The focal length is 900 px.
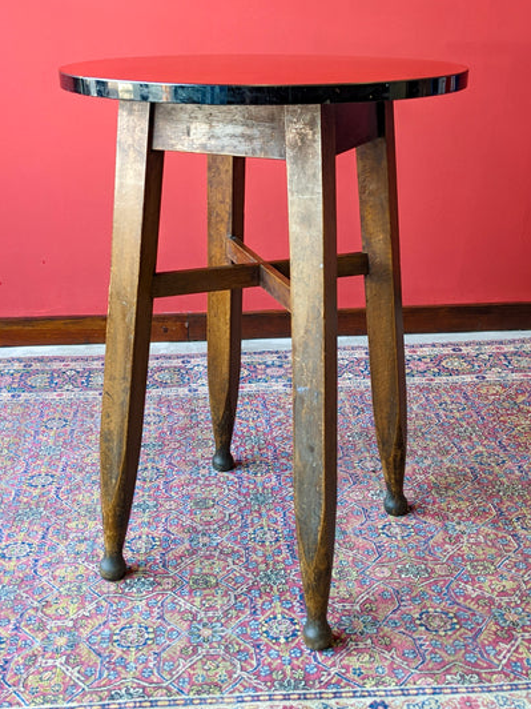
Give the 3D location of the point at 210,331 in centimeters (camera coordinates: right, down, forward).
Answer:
(-15, -6, 241)

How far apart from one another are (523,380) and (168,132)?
70.3 inches

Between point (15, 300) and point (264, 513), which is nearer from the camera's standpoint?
point (264, 513)

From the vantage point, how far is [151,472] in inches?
98.5

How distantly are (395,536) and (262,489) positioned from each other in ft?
1.30

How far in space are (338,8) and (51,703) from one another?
2371 millimetres

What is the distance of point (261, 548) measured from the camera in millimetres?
2159

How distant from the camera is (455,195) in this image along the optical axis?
3.31m

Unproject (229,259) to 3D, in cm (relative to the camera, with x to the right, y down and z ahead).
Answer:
(-9, -24, 227)

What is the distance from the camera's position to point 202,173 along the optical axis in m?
3.23

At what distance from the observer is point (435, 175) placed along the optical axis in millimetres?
3275

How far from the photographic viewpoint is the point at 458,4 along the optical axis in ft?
10.1

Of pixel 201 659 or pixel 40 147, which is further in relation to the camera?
pixel 40 147

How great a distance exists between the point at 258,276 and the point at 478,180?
1563 mm

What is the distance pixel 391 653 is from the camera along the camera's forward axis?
5.93 feet

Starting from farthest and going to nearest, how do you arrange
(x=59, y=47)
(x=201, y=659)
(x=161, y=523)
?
1. (x=59, y=47)
2. (x=161, y=523)
3. (x=201, y=659)

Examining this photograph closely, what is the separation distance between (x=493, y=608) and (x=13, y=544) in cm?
112

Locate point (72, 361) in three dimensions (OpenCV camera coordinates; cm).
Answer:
(-69, 3, 322)

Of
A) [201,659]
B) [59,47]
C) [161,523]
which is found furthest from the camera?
[59,47]

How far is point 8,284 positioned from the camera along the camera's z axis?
10.9 feet

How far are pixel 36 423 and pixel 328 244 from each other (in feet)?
4.79

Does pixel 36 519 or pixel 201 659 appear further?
pixel 36 519

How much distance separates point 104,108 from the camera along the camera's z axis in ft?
10.1
